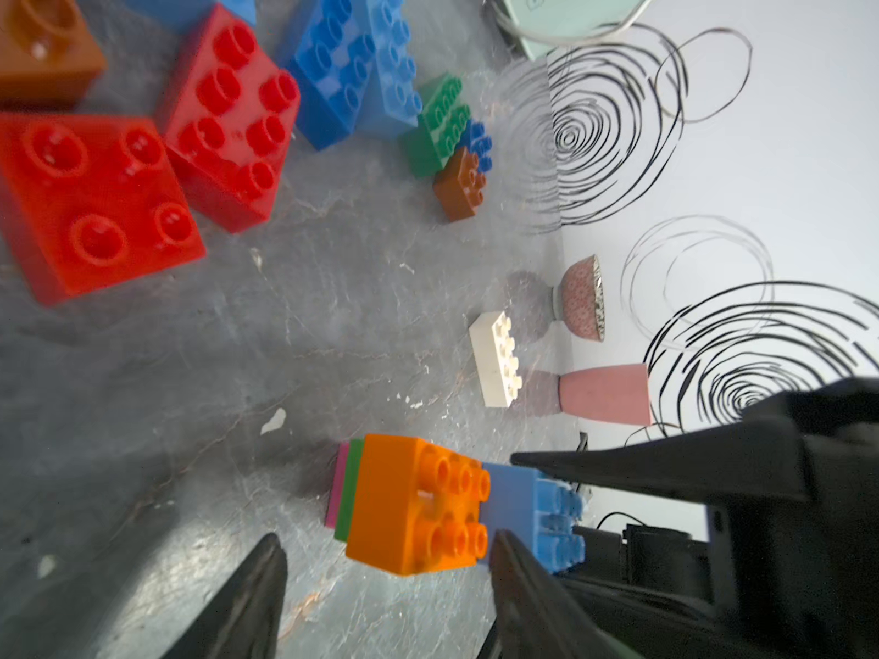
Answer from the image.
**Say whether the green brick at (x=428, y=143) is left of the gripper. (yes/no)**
No

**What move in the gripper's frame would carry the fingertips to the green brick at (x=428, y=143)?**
Right by 0.025 m; up by 0.084 m; forward by 0.173 m

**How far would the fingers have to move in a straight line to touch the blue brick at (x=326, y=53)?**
0.153 m

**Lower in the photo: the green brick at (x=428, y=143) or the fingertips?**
The fingertips

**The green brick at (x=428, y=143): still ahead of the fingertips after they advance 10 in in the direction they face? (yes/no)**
No

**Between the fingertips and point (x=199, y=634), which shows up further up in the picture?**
The fingertips

